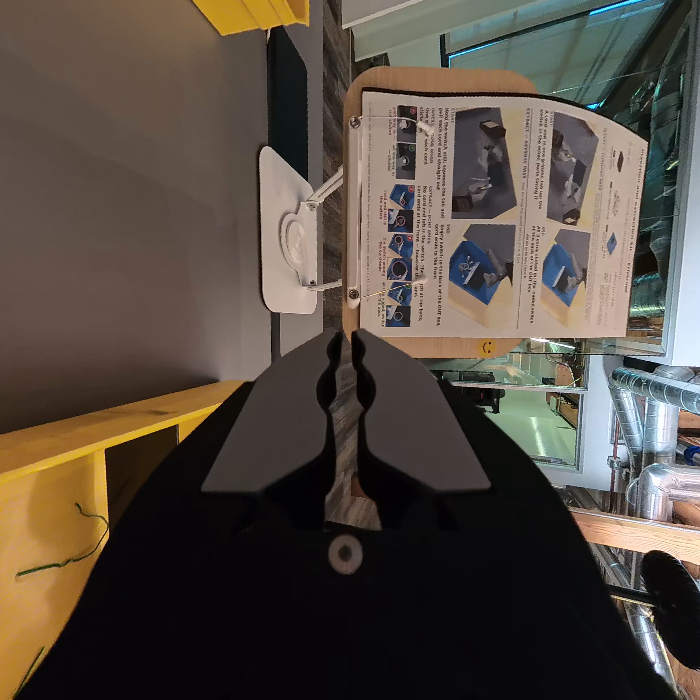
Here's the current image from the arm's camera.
In terms of distance to the camera, between point [119, 197] and point [634, 389] the larger belongs to point [634, 389].
In terms of distance to the camera, between point [336, 326] and point [229, 142] the larger belongs to point [336, 326].
In terms of distance to the camera, between point [619, 74] and point [506, 221] the larger belongs to point [619, 74].
The range from the camera to point [608, 246] is 407 mm.
